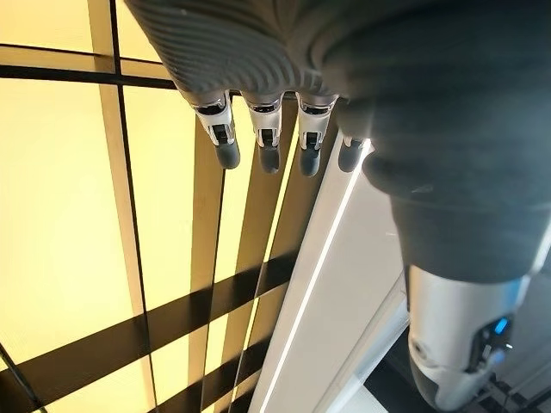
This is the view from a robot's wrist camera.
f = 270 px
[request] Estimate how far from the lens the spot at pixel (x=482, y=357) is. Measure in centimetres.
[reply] About 8.3 cm
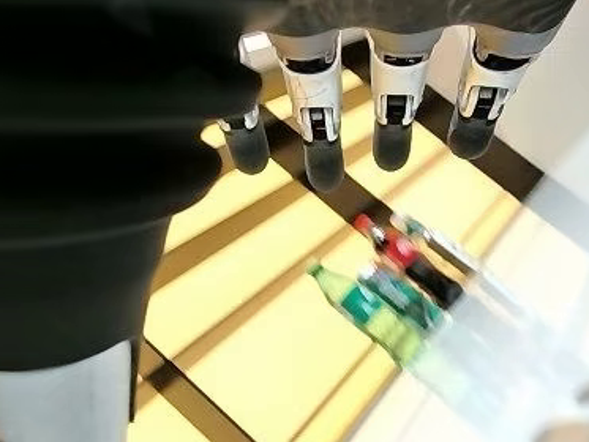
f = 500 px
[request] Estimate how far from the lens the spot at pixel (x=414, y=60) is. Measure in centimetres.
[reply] About 15.4 cm
